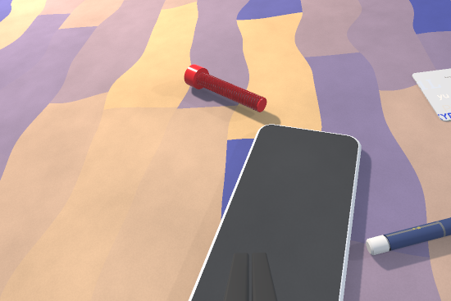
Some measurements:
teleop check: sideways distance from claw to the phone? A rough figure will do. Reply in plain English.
2 centimeters to the right, approximately.

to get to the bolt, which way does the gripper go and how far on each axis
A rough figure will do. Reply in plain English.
That's 2 centimeters to the left, 4 centimeters up and 16 centimeters forward.

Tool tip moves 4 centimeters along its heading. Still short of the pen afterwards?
yes

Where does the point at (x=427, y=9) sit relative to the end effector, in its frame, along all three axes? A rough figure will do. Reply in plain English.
Move the gripper 18 centimeters to the right, 11 centimeters up and 25 centimeters forward.

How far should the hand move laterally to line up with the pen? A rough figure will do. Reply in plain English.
10 centimeters to the right, roughly.

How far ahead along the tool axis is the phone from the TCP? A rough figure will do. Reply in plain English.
Roughly 7 centimeters.

